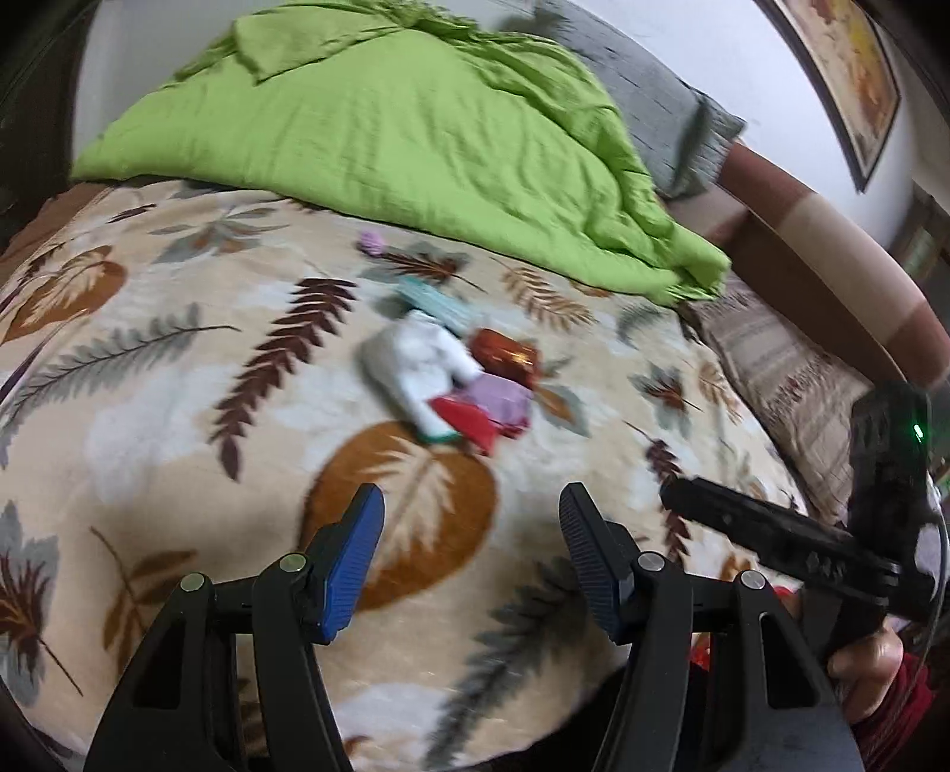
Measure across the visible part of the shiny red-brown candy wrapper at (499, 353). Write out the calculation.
Actual span ≈ 7.4 cm
Edges: (468, 341), (541, 370)
Span in pixels = √((541 − 468)² + (370 − 341)²) = 79 px
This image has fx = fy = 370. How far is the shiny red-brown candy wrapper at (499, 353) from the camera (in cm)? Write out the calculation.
Distance from the camera = focal length × actual span / span in pixels = 370 × 7.4 / 79 = 34.7 cm
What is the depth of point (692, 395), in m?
0.493
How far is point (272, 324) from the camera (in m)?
0.264
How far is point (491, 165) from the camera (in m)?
0.513
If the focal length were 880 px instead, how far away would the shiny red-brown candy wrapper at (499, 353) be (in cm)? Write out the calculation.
Distance from the camera = focal length × actual span / span in pixels = 880 × 7.4 / 79 = 82.4 cm
